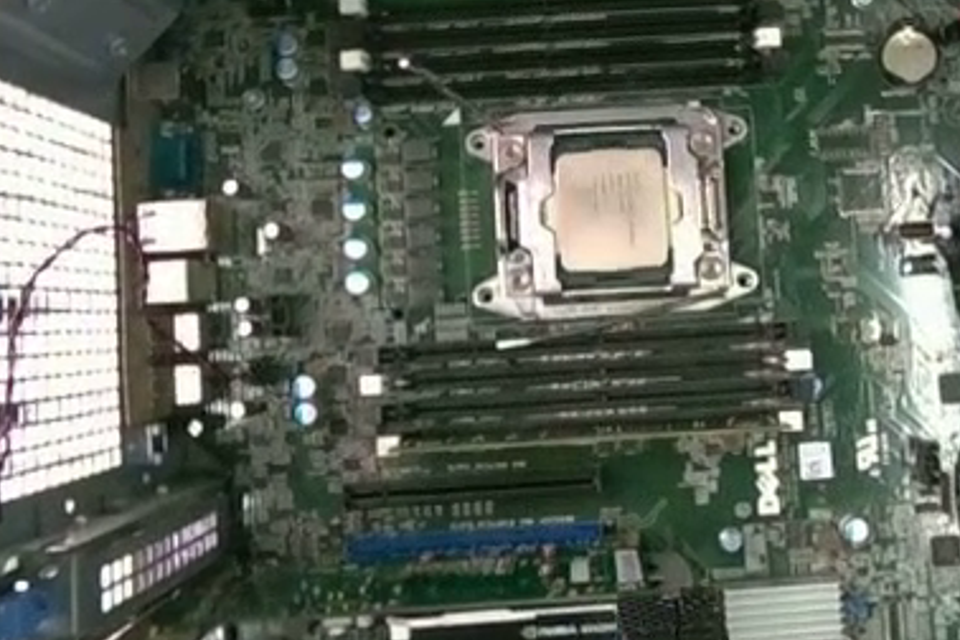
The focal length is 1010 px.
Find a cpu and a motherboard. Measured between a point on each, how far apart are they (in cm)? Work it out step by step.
Cpu: pixel (598, 214), depth ≈ 36.1 cm
Motherboard: pixel (821, 463), depth ≈ 36.3 cm
Gap in the image plane ≈ 12.0 cm
Depth gap = 36.3 - 36.1 = 0.2 cm
Straight-line distance = sqrt(gap in the image plane^2 + depth gap^2) = sqrt(12.0^2 + 0.2^2) = 12.0 cm
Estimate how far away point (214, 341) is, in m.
0.36
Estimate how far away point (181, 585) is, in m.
0.31
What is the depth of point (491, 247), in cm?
36.6
